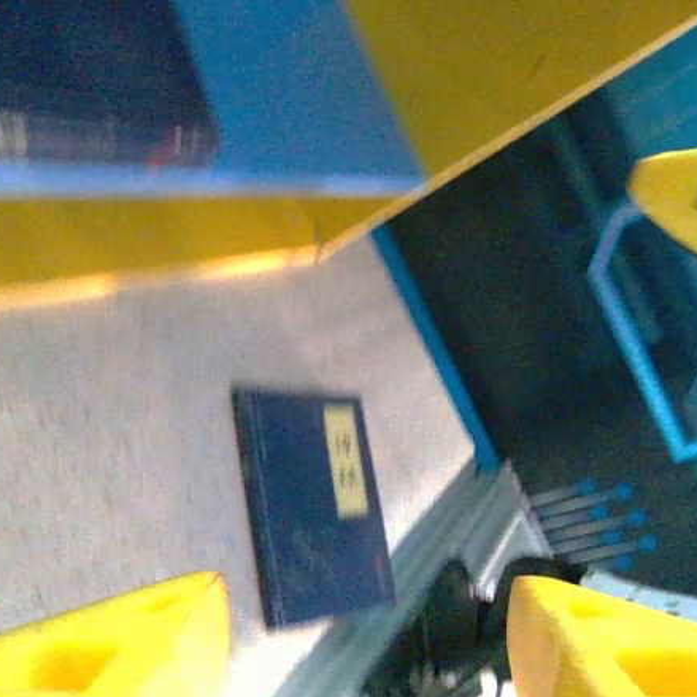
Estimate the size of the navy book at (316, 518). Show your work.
Physical size ≈ 17.9 cm
Edges: (297, 394), (331, 615)
Size in the image = √((331 − 297)² + (615 − 394)²) = 224 px
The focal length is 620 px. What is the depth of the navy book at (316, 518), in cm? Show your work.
Distance from the camera = focal length × physical size ÷ size in the image = 620 × 17.9 ÷ 224 = 49.5 cm
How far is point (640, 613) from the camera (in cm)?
7.5
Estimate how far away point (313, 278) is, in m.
0.633
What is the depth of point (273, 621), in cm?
42.8
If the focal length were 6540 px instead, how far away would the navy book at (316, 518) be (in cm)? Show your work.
Distance from the camera = focal length × physical size ÷ size in the image = 6540 × 17.9 ÷ 224 = 522.6 cm
